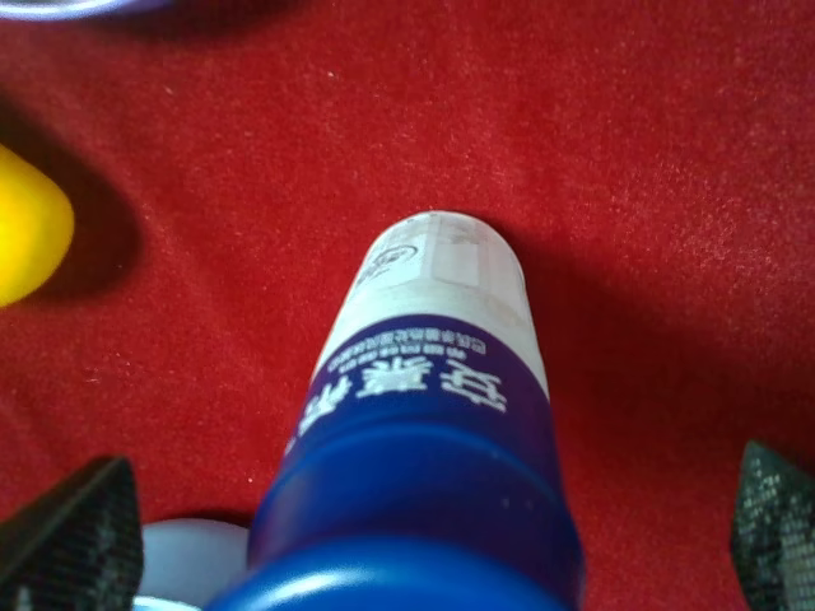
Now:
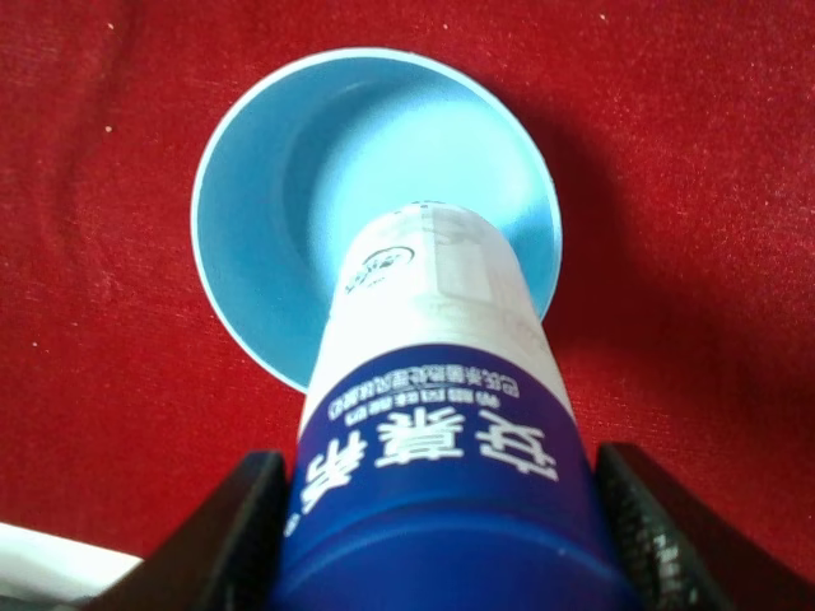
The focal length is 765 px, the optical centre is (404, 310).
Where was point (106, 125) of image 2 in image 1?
out of view
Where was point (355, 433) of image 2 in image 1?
moved
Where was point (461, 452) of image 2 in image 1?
moved
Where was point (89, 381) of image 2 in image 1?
out of view
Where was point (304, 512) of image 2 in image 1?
on the gripper
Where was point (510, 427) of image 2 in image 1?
moved
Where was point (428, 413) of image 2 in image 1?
moved
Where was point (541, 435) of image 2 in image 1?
on the gripper
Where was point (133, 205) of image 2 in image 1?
out of view
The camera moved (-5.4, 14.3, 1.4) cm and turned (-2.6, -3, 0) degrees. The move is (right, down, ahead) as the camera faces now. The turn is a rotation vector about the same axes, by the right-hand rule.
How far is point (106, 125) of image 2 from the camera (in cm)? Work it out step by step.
Same point in image 1: out of view, so can't triangulate
Depth ≈ 29.0 cm
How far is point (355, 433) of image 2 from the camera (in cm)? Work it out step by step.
Same point in image 1: it moved, so can't triangulate
Depth ≈ 9.6 cm
